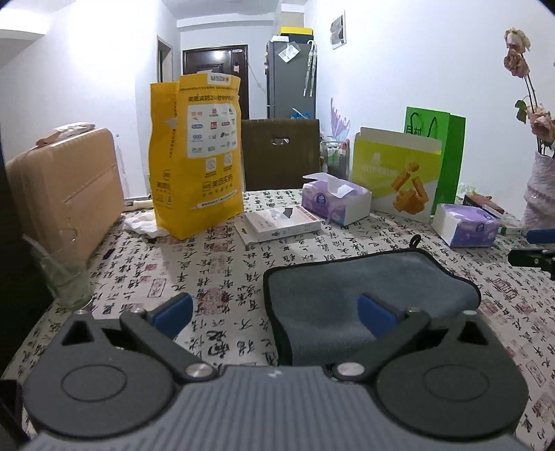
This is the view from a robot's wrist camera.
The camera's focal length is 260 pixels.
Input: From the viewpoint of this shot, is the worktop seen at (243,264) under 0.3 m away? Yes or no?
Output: no
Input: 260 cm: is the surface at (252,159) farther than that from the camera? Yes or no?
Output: no
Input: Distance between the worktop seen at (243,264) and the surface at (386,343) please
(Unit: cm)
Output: 36.0 cm
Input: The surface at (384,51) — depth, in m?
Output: 1.232 m
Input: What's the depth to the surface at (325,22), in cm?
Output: 206.2 cm
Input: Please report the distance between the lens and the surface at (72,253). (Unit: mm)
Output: 300 mm
